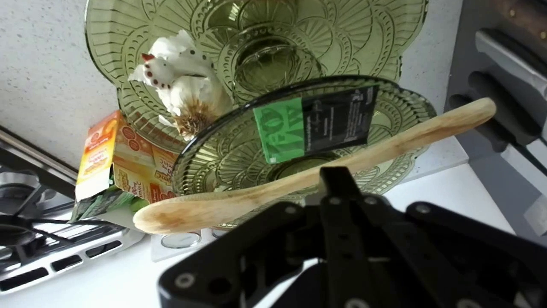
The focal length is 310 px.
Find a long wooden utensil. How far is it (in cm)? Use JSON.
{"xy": [295, 183], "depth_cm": 24.1}
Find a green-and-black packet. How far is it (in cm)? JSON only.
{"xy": [316, 124], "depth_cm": 20.2}
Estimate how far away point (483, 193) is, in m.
0.544
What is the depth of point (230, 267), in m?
0.092
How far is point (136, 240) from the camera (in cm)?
67.9
